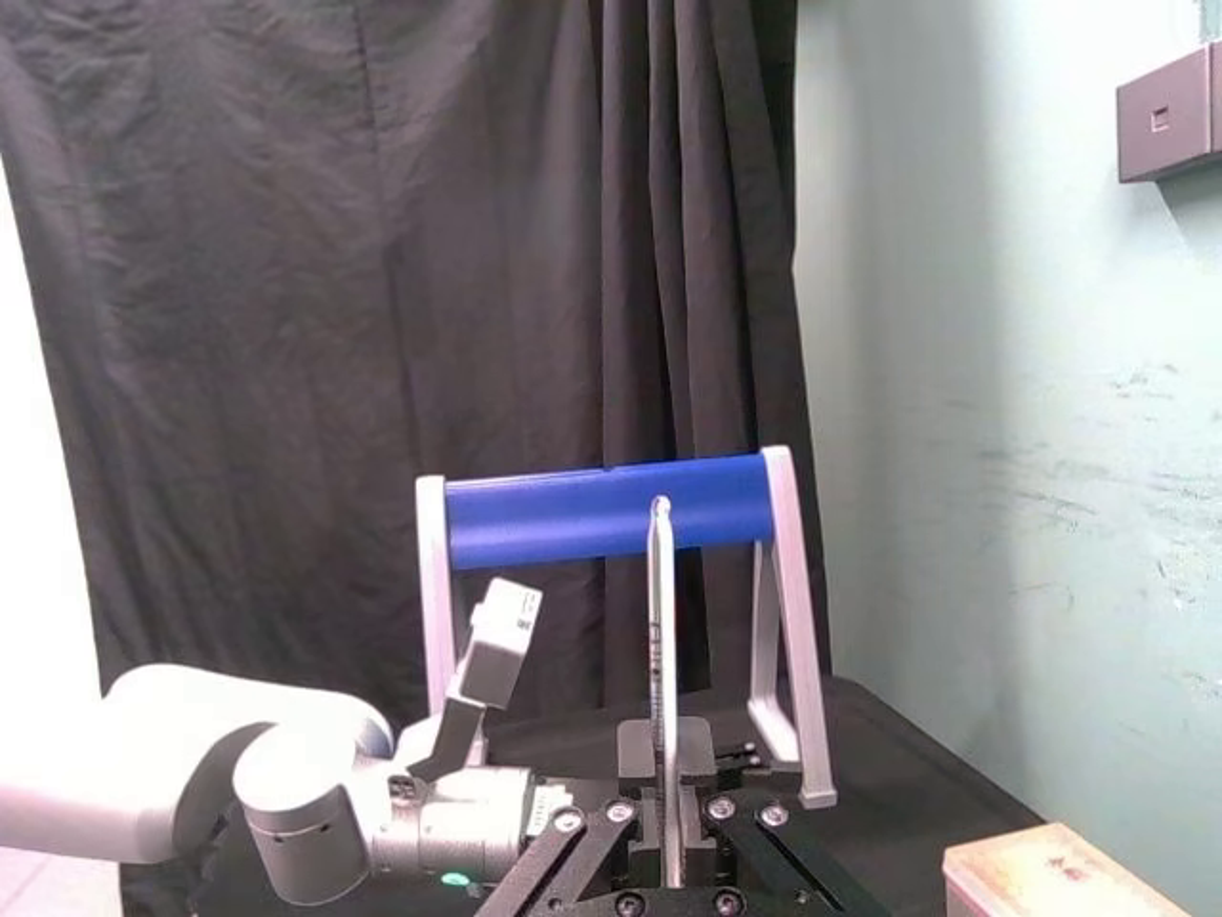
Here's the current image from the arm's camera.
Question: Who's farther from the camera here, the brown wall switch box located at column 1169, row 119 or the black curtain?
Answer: Looking at the brown wall switch box located at column 1169, row 119 and the black curtain, the one further back is the black curtain.

